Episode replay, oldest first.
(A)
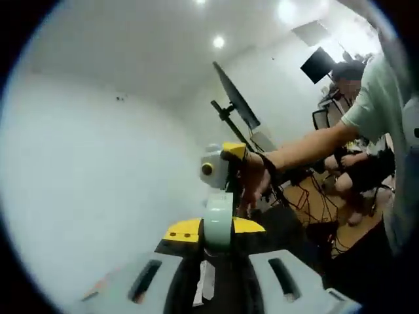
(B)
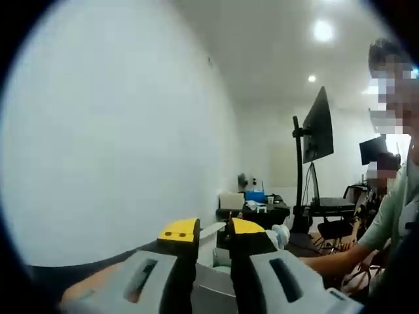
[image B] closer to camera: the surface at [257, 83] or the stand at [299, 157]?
The stand at [299, 157], I think.
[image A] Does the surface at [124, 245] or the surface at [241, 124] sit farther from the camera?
Probably the surface at [241, 124].
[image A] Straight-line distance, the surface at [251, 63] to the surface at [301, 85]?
My estimate is 1.03m.
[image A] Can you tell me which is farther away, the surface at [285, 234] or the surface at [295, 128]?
The surface at [295, 128].
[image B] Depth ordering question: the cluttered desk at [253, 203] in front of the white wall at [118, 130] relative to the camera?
No.
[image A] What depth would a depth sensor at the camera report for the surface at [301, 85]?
Around 1.91m.
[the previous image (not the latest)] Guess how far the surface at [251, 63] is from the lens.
2.04m from the camera.
